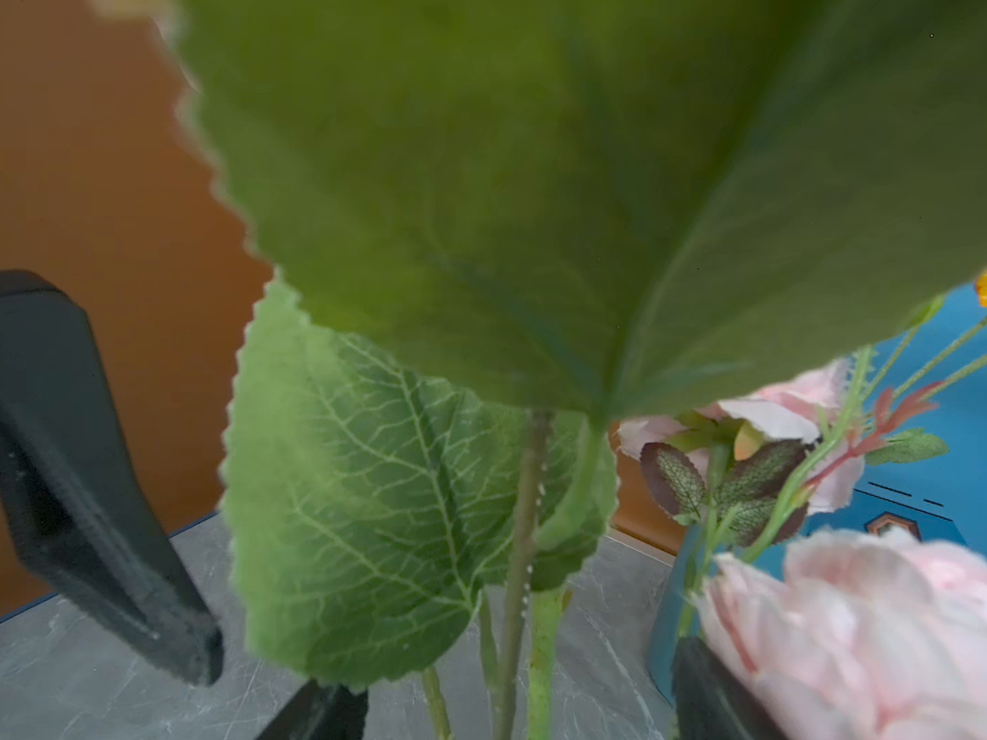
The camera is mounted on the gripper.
left or right for the pink flower at (961, 695)
Tell me briefly.
To bring the tool in line with the pink flower at (961, 695), nudge it right.
